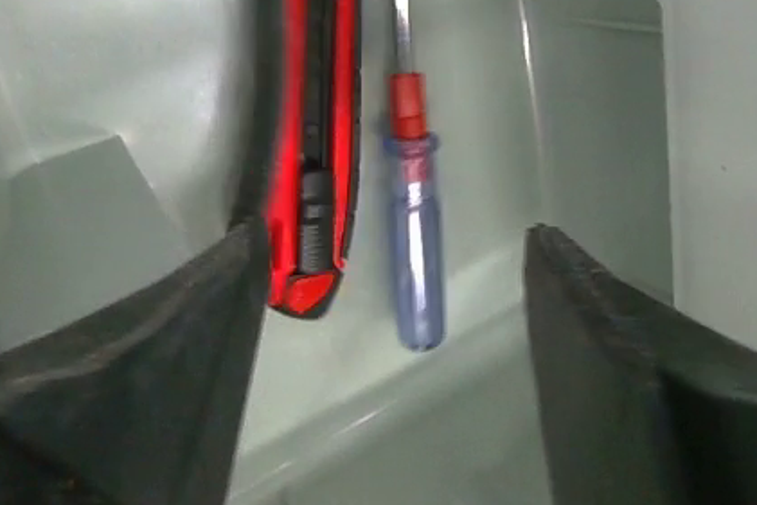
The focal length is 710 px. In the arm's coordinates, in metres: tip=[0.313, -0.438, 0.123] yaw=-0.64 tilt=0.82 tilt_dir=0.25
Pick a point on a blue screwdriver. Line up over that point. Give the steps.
Blue screwdriver: at (416, 216)
Spot straight below the gripper: (259, 156)
Offset right in the image ~ 0.065 m
Offset up in the image ~ -0.037 m
Image right, in the arm's axes = (cos(yaw), sin(yaw)) = (cos(-0.64), sin(-0.64)) = (0.802, -0.597)
Image up, in the arm's axes = (-sin(yaw), cos(yaw)) = (0.597, 0.802)
Move = offset right * image right + offset up * image up = 0.065 * (0.802, -0.597) + (-0.037) * (0.597, 0.802) = (0.030, -0.068) m
New position = tip + move = (0.313, -0.438) + (0.030, -0.068) = (0.343, -0.506) m
Distance to move = sqrt(0.030**2 + (-0.068)**2) = 0.074 m
Lined up already (within 0.02 m)? 0.074 >= 0.02, so no
